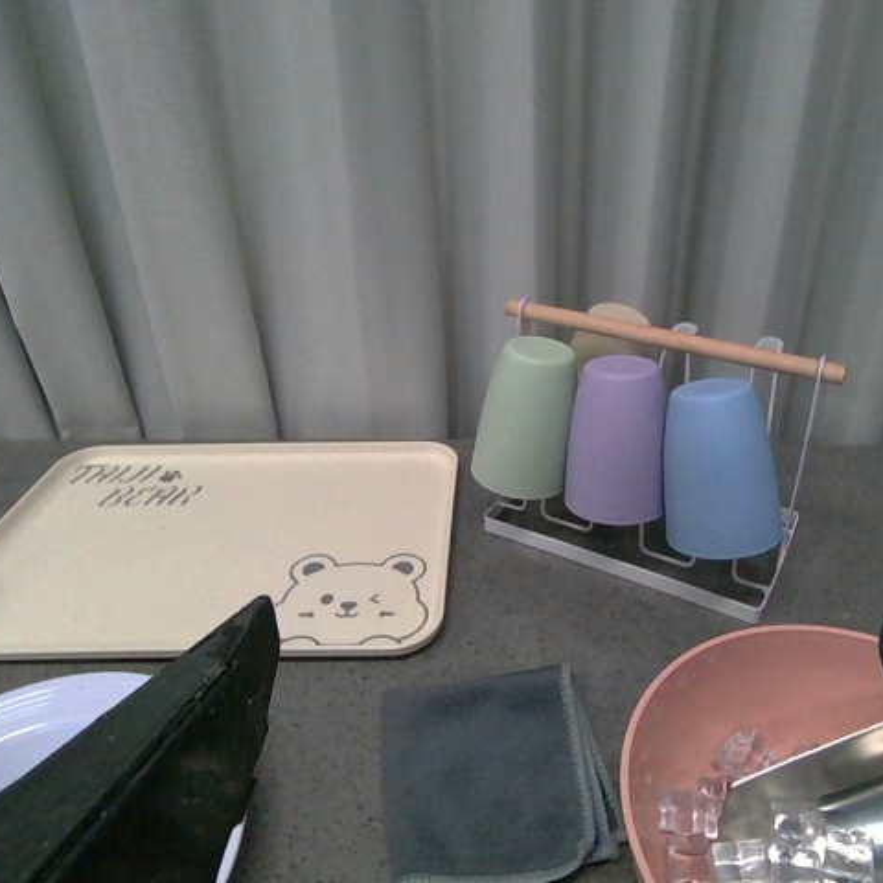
Q: How far is the fingertip position from the pink bowl at 801,685?
A) 0.34 m
B) 0.63 m
A: A
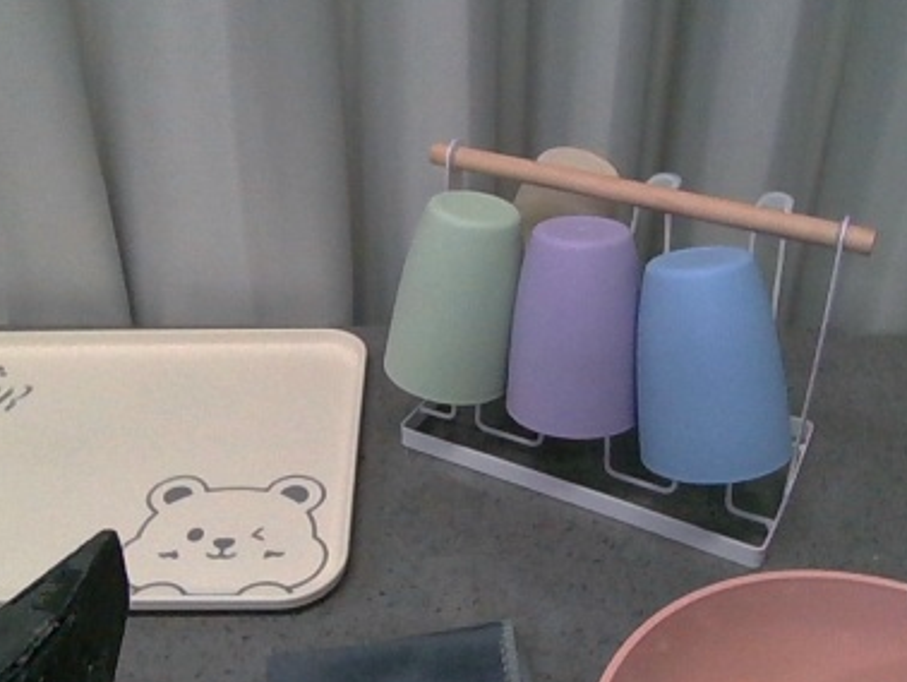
Q: How far is the fingertip position from the pink bowl at 814,647?
A) 1.04 m
B) 0.34 m
C) 0.59 m
A: B
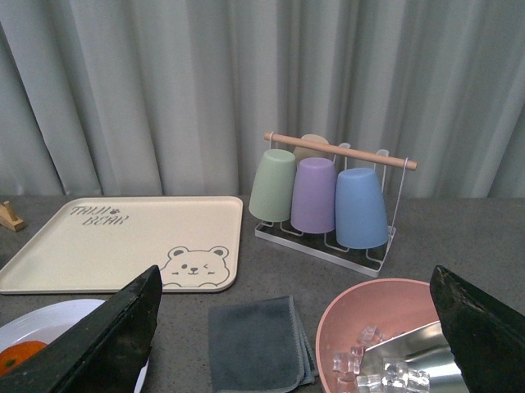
Q: How far is the fingertip position from the orange at 17,354?
A) 0.21 m
B) 0.11 m
C) 0.80 m
D) 0.41 m
A: D
